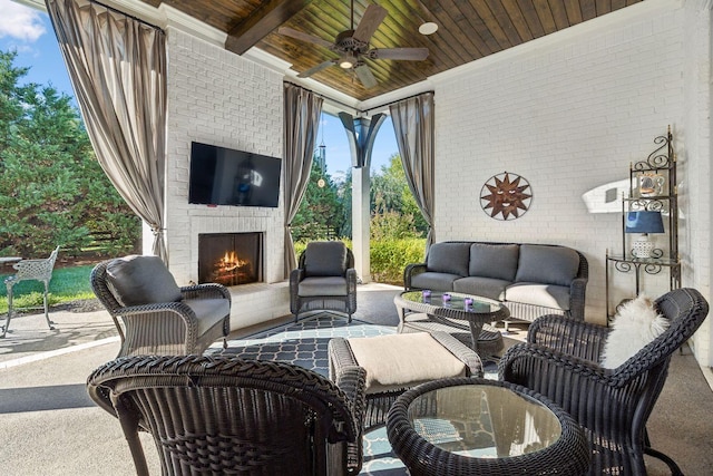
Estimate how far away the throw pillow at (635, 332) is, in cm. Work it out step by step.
Edge pixels: (601, 366), (665, 317)
Physical size ≈ 34.2 cm
Size in pixels = √((665 − 601)² + (366 − 317)²) = 81 px
Focal length ≈ 340 px
Distance from the camera = focal length × physical size ÷ size in pixels = 340 × 34.2 ÷ 81 = 143.6 cm
